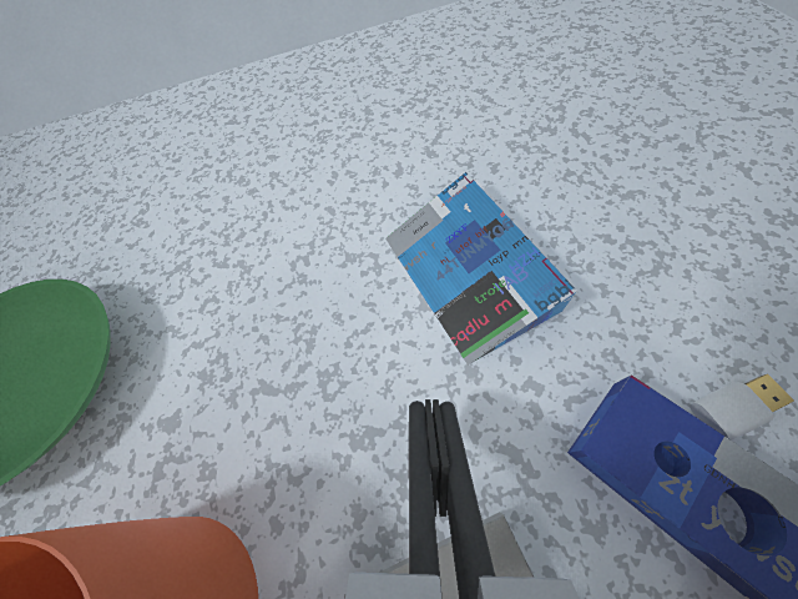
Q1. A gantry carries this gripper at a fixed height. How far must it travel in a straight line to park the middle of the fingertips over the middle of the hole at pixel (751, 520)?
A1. Around 10.7 cm

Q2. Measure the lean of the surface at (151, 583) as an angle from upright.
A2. Around 1°

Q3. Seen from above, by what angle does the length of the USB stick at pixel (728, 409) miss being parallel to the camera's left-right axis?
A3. Around 23°

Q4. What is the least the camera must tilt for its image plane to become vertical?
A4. Around 62°

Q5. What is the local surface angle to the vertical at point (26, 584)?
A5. Around 2°

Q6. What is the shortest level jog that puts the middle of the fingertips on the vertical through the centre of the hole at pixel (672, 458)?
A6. Around 8.6 cm

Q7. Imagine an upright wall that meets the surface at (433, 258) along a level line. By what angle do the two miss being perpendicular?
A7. Around 21°

